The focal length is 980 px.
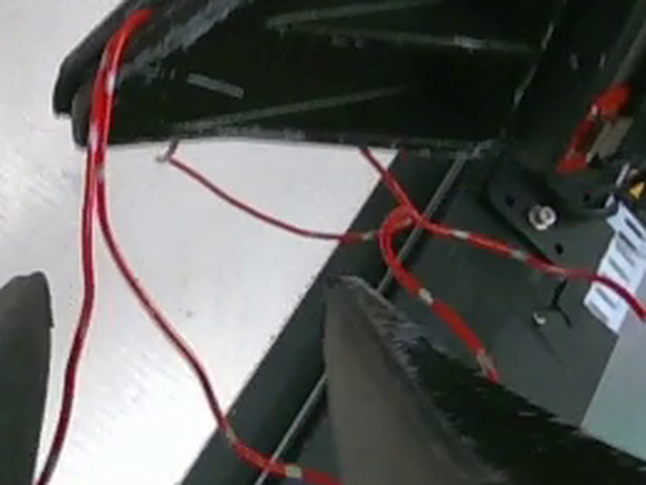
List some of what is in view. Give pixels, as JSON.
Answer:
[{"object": "red cables", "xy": [88, 282]}]

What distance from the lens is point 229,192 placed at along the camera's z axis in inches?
18.19

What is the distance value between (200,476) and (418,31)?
302 millimetres

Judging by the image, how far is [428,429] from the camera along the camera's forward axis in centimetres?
9.1

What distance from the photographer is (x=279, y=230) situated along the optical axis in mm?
474

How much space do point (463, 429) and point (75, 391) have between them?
337 mm

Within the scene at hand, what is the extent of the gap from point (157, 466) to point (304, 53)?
28.8 cm

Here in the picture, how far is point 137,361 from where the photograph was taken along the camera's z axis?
423 mm

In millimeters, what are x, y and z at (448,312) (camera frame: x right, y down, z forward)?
(63, 35, 513)

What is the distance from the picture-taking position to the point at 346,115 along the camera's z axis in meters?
0.184

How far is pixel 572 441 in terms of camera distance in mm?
90

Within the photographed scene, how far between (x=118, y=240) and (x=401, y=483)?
0.345m

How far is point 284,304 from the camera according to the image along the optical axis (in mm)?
467

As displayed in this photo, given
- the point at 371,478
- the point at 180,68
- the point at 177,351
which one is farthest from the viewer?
the point at 177,351

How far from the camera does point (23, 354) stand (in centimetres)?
12.0

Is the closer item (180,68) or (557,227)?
(180,68)

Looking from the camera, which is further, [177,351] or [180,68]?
[177,351]

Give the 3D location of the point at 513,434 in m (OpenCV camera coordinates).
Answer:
(0.017, 0.017, 0.090)
